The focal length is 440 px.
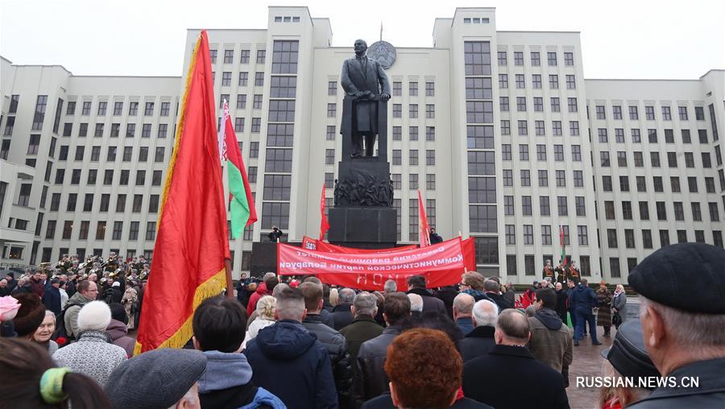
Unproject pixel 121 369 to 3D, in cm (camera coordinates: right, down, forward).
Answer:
(-94, 65, 172)

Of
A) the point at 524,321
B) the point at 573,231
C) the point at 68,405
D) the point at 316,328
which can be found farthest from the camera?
the point at 573,231

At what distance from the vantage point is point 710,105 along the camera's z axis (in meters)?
55.2

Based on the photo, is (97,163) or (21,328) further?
(97,163)

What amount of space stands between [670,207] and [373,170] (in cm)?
5607

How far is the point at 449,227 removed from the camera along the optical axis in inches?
1973

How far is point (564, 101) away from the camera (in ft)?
170

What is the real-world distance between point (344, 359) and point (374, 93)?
382 inches

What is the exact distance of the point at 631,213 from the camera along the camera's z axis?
53719 mm

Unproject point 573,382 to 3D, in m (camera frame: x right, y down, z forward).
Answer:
(3.72, 3.14, 7.78)

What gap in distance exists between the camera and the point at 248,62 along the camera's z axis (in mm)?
53562

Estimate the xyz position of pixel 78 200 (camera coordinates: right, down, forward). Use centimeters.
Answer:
(-3508, -45, 5441)

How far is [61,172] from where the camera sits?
5588cm

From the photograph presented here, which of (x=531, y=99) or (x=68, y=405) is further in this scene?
(x=531, y=99)

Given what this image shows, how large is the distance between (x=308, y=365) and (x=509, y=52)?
185 ft

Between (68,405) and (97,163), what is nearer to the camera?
(68,405)

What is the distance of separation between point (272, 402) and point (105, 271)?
18.6 m

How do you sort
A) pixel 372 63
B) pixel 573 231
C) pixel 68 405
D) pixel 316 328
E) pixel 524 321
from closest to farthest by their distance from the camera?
pixel 68 405 → pixel 524 321 → pixel 316 328 → pixel 372 63 → pixel 573 231

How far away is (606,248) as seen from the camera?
2062 inches

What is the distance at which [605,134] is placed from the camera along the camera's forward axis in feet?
182

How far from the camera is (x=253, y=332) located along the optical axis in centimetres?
425

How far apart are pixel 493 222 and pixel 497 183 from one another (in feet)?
14.5

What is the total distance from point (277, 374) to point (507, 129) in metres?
52.8
